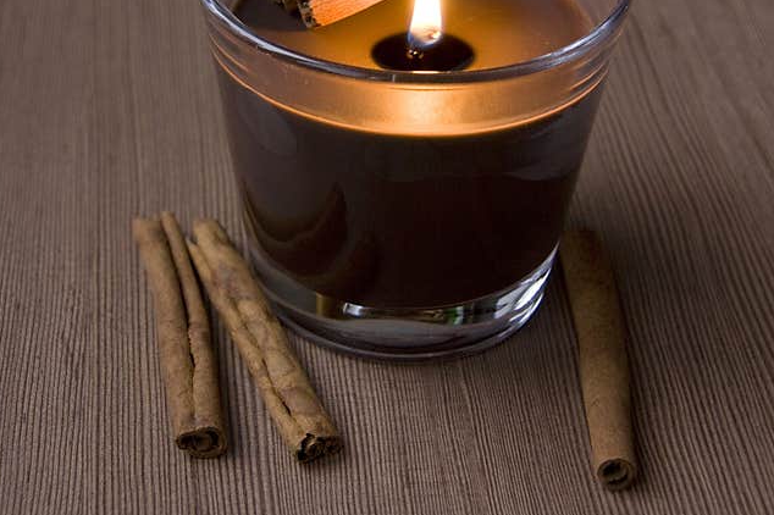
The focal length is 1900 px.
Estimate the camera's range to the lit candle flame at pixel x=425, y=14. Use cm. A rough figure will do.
Somewhere near 41 cm.

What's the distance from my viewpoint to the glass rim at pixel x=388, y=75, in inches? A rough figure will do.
Its depth is about 15 in.

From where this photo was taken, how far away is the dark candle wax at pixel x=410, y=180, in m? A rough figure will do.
Its depth is about 0.41 m.

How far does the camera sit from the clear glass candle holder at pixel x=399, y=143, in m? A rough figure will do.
0.40 m from the camera.

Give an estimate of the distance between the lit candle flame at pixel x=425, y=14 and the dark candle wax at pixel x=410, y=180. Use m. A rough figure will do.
My estimate is 0.04 m.

